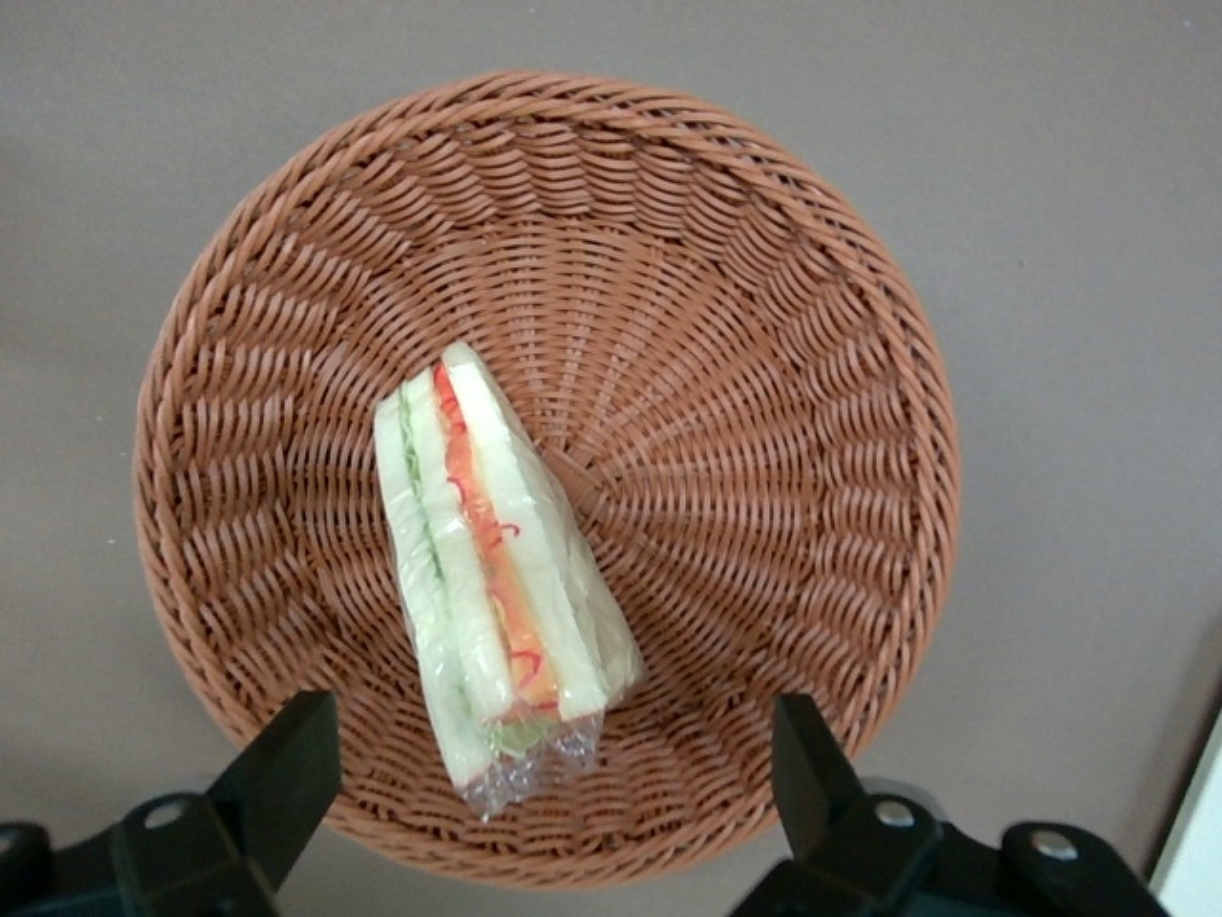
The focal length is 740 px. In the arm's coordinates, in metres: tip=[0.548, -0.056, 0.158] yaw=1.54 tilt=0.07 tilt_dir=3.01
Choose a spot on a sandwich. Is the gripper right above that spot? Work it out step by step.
Sandwich: at (501, 583)
Going straight down, the gripper lands at: (569, 647)
Gap right in the picture ≈ -0.020 m
Gap up in the picture ≈ 0.014 m
Picture right, in the arm's axes = (cos(yaw), sin(yaw)) = (cos(1.54), sin(1.54)) = (0.031, 1.000)
Picture up, in the arm's axes = (-sin(yaw), cos(yaw)) = (-1.000, 0.031)
Move = gap right × picture right + gap up × picture up = -0.020 × (0.031, 1.000) + 0.014 × (-1.000, 0.031) = (-0.015, -0.020) m
Target = tip + move = (0.548, -0.056) + (-0.015, -0.020) = (0.533, -0.076) m
Length of the move = √((-0.015)² + (-0.020)²) = 0.025 m
Lined up (within 0.02 m)? 0.025 ≥ 0.02, so no
